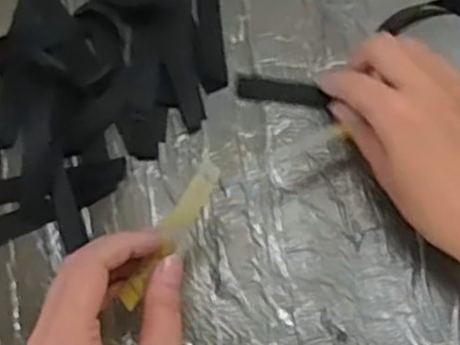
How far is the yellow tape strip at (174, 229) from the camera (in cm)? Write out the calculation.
Edge pixels: (216, 168), (123, 308)
Actual span ≈ 8.6 cm
Apparent span = √((216 - 123)² + (308 - 168)²) = 168 px
Focal length ≈ 730 px
Distance = focal length · actual span / apparent span = 730 · 8.6 / 168 = 37.4 cm
